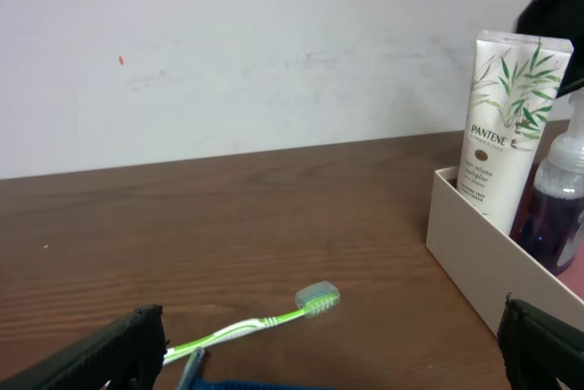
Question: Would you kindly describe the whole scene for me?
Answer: A green and white toothbrush with a clear cover on its head lies on a brown wood-grain table against a white wall, with part of a blue object near it. On the right, an open light-coloured box holds a white Pantene tube and a clear pump bottle of dark liquid. The black fingers of a gripper show at the bottom corners.

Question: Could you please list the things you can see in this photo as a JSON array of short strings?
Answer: ["toothbrush", "white tube", "pump bottle with dark liquid", "open box", "blue object", "wood-grain table", "white wall", "black gripper fingers"]

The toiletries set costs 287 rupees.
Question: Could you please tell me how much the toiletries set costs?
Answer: 287 rupees

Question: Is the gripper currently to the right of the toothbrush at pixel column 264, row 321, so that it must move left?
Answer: Yes

